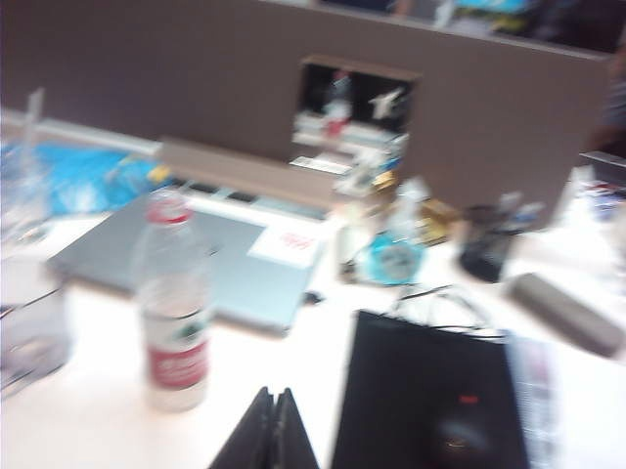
Question: From the camera's perspective, is 'to the right of the mug at (30, 327)' a wrong description of where the bottle at (174, 302) is?
Answer: no

Question: If the bottle at (174, 302) drifted to the right in the image, would it gain clearance from the mug at (30, 327)?
Answer: yes

